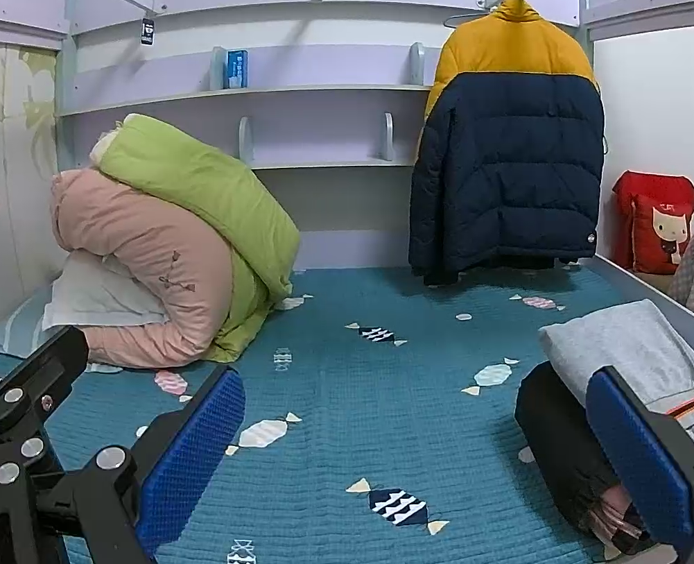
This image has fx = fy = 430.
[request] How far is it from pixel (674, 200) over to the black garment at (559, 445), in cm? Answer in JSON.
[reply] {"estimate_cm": 151.1}
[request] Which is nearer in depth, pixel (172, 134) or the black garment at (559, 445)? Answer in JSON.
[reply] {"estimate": "black garment at (559, 445)"}
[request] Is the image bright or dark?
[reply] Bright and evenly lit
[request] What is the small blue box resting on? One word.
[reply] Shelf
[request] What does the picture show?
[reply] A gripper faces a bed with a teal cover, a folded pink and green quilt, folded clothes, and a yellow and navy jacket hanging by some shelves.
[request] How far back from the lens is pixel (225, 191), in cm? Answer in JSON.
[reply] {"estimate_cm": 106.0}
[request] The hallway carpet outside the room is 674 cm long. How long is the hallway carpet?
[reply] 674 cm
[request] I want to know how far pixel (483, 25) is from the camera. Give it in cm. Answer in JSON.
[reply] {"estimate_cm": 100.5}
